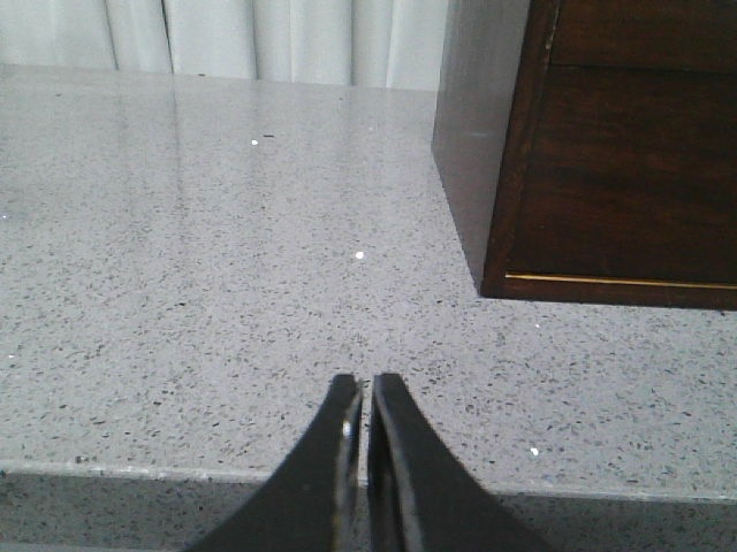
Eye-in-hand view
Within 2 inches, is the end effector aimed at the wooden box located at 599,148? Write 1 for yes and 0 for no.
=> 0
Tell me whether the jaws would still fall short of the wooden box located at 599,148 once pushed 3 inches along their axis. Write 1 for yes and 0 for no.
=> 1
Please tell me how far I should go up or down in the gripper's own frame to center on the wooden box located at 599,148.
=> up by 1.0 inches
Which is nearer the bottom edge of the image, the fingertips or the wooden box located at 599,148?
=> the fingertips
